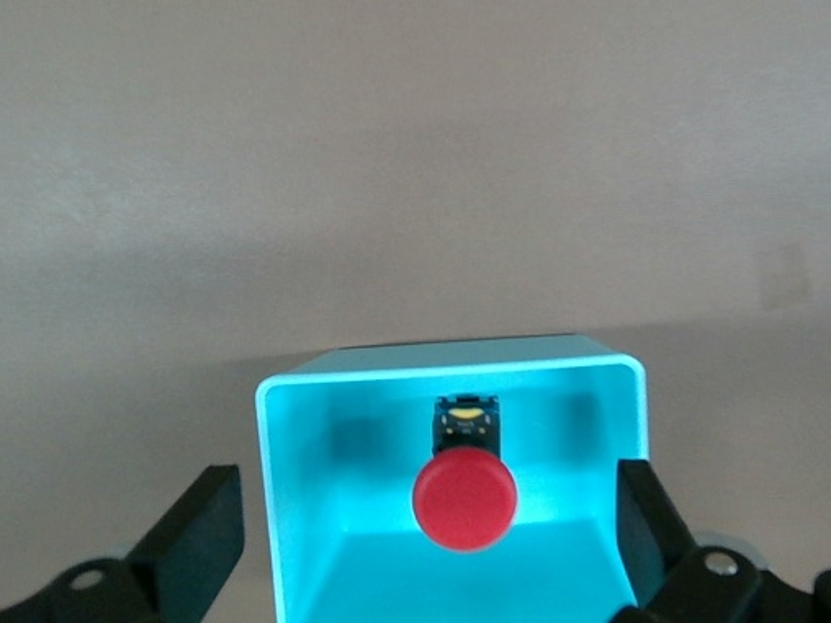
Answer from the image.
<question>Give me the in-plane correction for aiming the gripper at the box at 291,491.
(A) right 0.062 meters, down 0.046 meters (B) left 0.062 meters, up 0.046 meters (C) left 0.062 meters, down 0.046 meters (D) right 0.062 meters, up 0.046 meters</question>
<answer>(C)</answer>
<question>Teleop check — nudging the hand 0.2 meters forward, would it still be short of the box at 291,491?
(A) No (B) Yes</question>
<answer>(A)</answer>
